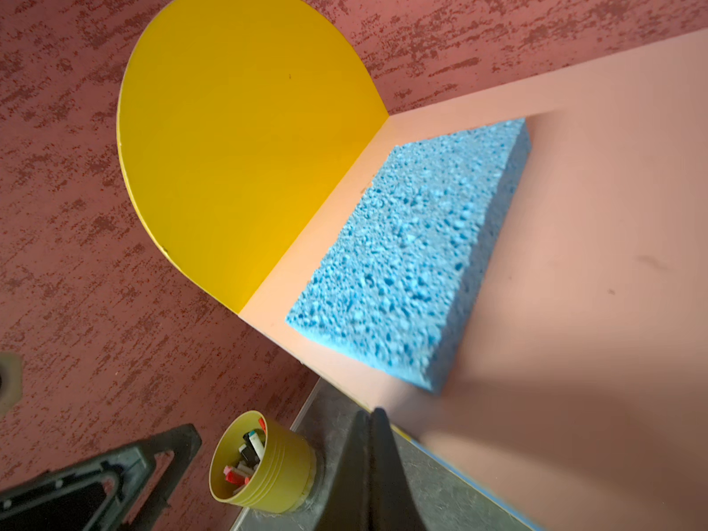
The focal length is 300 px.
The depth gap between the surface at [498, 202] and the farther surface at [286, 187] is 8.9 cm.
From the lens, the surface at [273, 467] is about 45.4 cm away.
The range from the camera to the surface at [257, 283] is 20.4 cm.
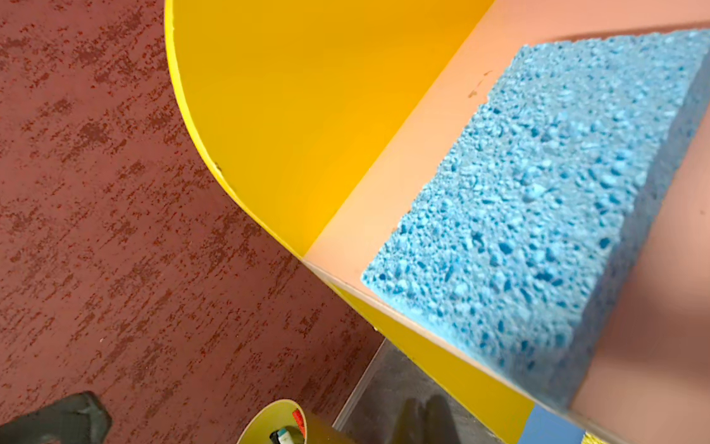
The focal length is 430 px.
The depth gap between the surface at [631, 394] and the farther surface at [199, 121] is 8.4 cm.
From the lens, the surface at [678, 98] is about 11.0 cm away.
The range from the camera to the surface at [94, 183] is 50.2 cm.
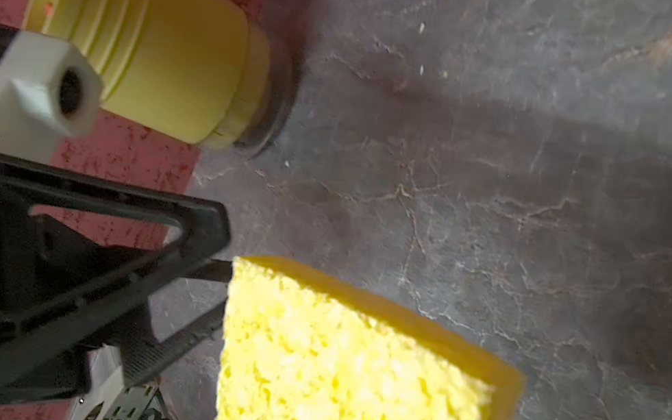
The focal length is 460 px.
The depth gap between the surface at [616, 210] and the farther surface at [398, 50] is 14.0 cm.
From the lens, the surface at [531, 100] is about 22.8 cm away.
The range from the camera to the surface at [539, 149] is 21.6 cm.
